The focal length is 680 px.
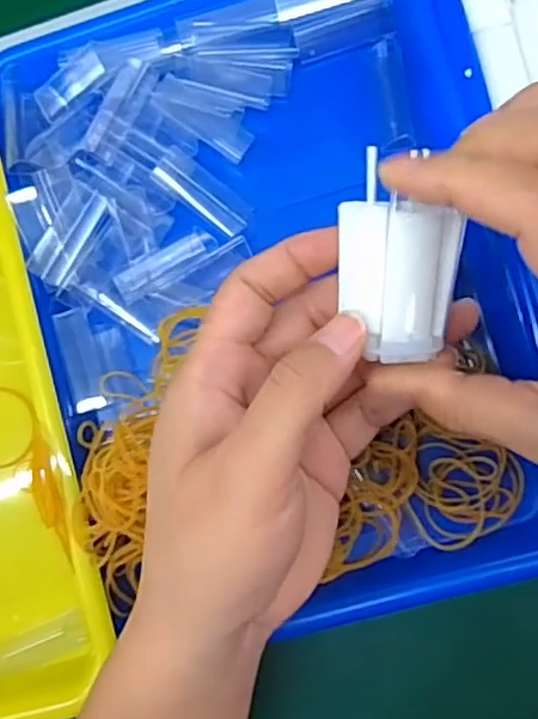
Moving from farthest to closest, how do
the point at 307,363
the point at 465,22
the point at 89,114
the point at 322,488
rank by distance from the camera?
the point at 89,114 → the point at 465,22 → the point at 322,488 → the point at 307,363

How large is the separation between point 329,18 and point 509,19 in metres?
0.092

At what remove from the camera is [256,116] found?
36.4 centimetres

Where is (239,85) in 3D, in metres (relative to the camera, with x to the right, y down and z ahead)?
(-0.016, -0.148, 0.363)

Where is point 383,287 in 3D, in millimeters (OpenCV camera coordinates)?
(40, -25, 237)

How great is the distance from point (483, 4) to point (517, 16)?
17 millimetres

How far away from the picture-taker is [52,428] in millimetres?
344

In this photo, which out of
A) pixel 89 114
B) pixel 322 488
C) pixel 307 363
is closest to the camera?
pixel 307 363

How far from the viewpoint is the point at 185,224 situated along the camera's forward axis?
369mm

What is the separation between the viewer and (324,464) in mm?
284

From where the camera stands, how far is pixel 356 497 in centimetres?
33.0

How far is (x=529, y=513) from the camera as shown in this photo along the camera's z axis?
0.331 metres

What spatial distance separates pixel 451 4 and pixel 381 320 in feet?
0.623

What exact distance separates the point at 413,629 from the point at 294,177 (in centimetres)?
25.3

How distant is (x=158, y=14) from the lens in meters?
0.355

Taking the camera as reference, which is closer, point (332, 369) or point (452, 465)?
point (332, 369)

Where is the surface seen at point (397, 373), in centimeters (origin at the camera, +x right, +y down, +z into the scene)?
(4.7, 0.5, 24.7)

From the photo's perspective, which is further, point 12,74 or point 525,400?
point 12,74

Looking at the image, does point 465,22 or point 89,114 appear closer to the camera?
point 465,22

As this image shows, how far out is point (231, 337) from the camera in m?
0.264

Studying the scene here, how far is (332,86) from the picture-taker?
0.364 meters

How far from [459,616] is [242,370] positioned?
0.676ft
